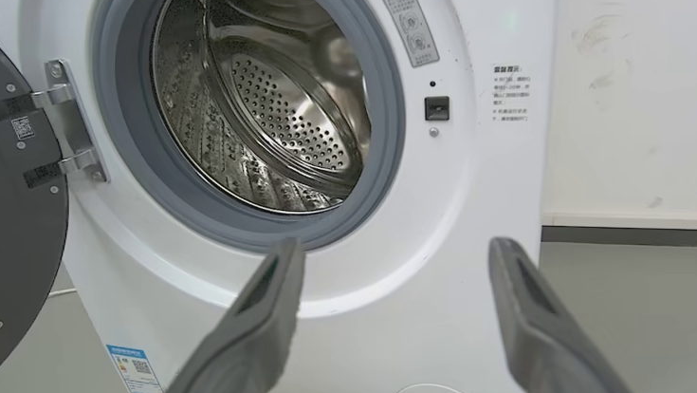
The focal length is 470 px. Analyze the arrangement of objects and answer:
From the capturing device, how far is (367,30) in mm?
421

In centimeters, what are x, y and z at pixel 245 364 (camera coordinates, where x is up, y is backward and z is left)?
(-2.9, -8.2, 1.8)

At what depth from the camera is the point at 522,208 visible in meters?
0.429

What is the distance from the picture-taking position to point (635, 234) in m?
0.997

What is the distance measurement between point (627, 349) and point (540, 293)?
0.828 metres

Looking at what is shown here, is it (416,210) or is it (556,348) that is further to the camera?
(416,210)

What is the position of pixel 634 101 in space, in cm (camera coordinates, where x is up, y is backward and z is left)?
(19.2, -89.7, -57.0)

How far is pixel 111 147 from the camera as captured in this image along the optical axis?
56.7 cm

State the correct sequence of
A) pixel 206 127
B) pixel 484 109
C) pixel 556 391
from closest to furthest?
pixel 556 391 < pixel 484 109 < pixel 206 127

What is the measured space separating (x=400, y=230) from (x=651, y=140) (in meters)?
0.718

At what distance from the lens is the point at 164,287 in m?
0.616

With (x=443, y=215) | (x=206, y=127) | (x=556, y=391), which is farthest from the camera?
(x=206, y=127)

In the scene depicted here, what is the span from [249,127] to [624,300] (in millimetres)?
794

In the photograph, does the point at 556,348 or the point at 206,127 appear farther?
the point at 206,127

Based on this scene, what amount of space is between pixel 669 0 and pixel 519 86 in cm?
67.0

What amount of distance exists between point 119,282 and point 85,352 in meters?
0.419

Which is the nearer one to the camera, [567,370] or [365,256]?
[567,370]

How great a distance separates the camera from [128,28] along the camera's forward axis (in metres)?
0.510

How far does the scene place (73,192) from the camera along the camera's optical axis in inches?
23.65

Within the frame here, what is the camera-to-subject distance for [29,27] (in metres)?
0.520

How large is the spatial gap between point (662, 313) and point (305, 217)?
710 mm

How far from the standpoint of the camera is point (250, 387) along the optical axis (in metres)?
0.081

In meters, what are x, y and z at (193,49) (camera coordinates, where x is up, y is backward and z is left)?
(0.250, -0.838, 0.263)
